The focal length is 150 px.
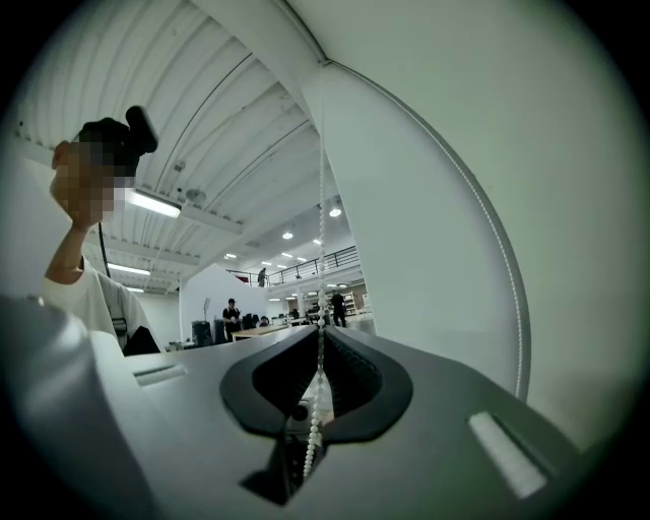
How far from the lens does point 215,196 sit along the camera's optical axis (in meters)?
1.552

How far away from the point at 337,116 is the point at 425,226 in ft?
1.153

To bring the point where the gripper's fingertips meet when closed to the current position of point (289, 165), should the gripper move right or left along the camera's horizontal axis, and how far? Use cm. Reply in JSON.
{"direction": "left", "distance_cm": 35.0}

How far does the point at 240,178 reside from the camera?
141.4 centimetres

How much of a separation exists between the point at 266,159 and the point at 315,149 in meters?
0.486

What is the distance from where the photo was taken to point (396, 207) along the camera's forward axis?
217mm

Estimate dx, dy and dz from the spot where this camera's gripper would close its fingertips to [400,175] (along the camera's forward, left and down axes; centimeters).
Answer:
(11.1, -13.1, -18.1)

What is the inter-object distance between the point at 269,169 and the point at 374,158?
152.2 centimetres

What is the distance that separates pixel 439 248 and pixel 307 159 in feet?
5.231

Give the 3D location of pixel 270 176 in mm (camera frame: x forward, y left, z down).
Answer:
(1508, 585, -846)

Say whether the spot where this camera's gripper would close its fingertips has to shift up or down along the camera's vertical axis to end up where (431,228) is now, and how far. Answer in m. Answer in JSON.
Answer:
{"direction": "up", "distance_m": 0.090}

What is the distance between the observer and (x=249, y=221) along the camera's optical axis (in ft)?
6.862

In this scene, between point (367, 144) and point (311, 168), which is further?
point (311, 168)

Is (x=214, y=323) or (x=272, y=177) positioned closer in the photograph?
(x=272, y=177)

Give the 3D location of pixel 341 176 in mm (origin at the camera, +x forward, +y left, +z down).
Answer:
(276, -33, -150)

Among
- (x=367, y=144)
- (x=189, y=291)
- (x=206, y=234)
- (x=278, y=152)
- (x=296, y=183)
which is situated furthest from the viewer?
(x=189, y=291)

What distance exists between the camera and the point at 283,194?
1822 mm

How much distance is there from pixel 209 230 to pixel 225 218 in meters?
0.462

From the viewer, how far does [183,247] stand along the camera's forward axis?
2328 mm

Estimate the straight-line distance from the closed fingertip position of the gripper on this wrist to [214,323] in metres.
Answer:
5.010

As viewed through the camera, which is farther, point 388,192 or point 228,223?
point 228,223

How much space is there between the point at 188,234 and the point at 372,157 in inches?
115.64

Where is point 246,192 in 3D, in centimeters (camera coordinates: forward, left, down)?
(163.3, 92.9, -73.3)

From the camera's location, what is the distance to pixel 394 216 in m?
0.217

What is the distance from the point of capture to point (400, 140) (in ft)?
0.730

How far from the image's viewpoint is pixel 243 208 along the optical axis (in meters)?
1.887

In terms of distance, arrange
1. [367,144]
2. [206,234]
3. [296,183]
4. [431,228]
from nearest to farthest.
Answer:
[431,228], [367,144], [296,183], [206,234]
